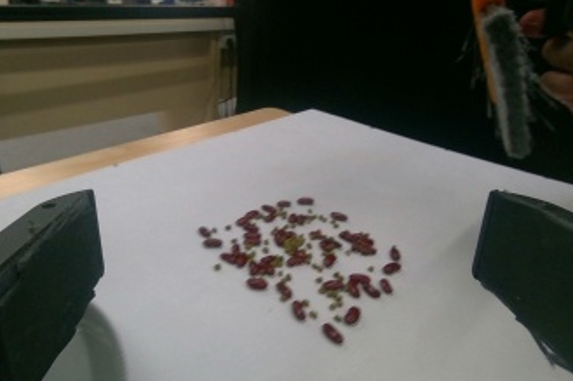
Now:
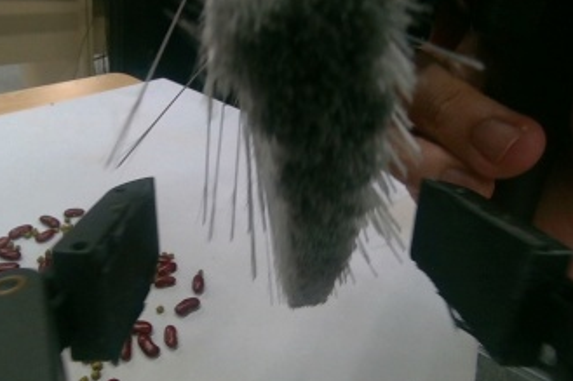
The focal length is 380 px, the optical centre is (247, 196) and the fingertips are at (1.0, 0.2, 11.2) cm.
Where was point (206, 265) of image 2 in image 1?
[397, 242]
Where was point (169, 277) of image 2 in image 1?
[371, 248]
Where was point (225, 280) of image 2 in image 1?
[415, 253]
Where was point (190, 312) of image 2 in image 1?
[395, 272]
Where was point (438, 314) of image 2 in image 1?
out of view
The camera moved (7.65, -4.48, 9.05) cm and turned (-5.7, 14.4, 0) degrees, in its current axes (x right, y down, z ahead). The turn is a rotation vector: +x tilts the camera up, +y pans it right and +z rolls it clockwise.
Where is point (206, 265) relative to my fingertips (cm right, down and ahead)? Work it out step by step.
Same point in image 1: (397, 242)
Lens distortion: small
With the camera's turn undone = (397, 242) rotated by (5.7, -14.4, 0) degrees = (294, 202)
Disparity in x = 294 - 206 = 88 px
Pixels from centre = 294 - 247 = 47 px
Depth = (focal length × move right - pixels from centre × move ahead) / disparity = (380 × 7.65 - 47 × 9.05) / 88 = (2907 - 425.35) / 88 = 2481.65 / 88 = 28.2 cm
Right of the camera = (x - centre x) × depth / focal length = (206 - 247) × 28.2 / 380 = -3.0 cm
Down from the camera = (y - centre y) × depth / focal length = (265 - 196) × 28.2 / 380 = 5.1 cm
Offset = (right, down, depth) - fingertips = (-3.0, 5.1, 28.2) - (1.0, 0.2, 11.2) = (-4.0, 4.9, 17.0) cm
Between the fingers? no
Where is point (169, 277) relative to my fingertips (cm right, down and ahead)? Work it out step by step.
Same point in image 1: (371, 248)
Lens distortion: small
With the camera's turn undone = (371, 248) rotated by (5.7, -14.4, 0) degrees = (271, 208)
Disparity in x = 271 - 169 = 102 px
Pixels from centre = 271 - 247 = 24 px
Depth = (focal length × move right - pixels from centre × move ahead) / disparity = (380 × 7.65 - 24 × 9.05) / 102 = (2907 - 217.2) / 102 = 2689.8 / 102 = 26.4 cm
Right of the camera = (x - centre x) × depth / focal length = (169 - 247) × 26.4 / 380 = -5.4 cm
Down from the camera = (y - centre y) × depth / focal length = (277 - 196) × 26.4 / 380 = 5.6 cm
Offset = (right, down, depth) - fingertips = (-5.4, 5.6, 26.4) - (1.0, 0.2, 11.2) = (-6.4, 5.4, 15.2) cm
Between the fingers? no
